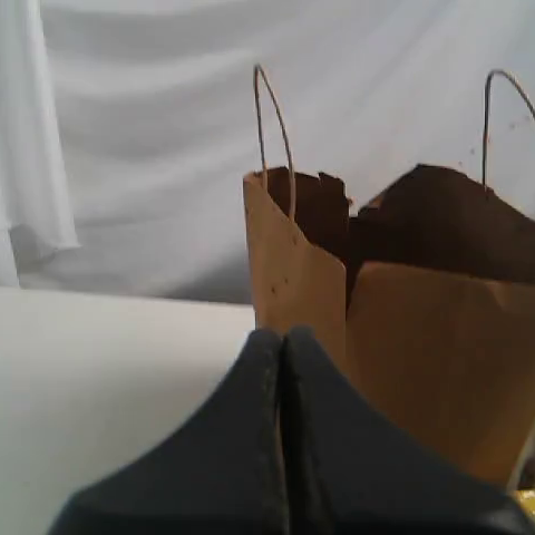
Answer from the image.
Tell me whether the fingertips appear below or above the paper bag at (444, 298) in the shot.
Below.
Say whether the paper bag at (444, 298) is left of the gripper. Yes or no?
No.
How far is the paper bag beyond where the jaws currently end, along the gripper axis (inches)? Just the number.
7.7
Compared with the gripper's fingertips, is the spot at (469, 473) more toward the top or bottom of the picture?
Bottom.
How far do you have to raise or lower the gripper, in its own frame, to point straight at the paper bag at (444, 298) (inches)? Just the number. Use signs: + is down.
2.9
